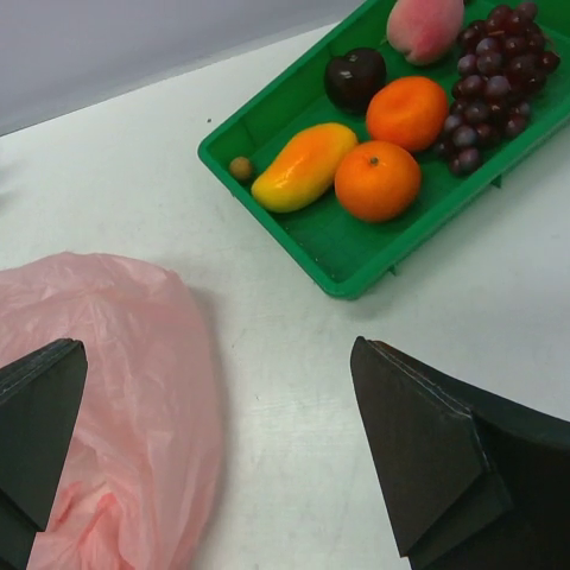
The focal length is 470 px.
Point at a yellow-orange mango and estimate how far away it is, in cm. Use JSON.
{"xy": [303, 166], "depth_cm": 46.0}
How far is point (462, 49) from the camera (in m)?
0.459
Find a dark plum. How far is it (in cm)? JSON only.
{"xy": [354, 77], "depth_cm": 46.8}
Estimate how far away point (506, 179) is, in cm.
43.1
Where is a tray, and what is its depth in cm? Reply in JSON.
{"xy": [363, 285], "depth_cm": 38.7}
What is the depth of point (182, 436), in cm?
39.7
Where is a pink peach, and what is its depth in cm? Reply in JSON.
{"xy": [424, 27], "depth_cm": 44.8}
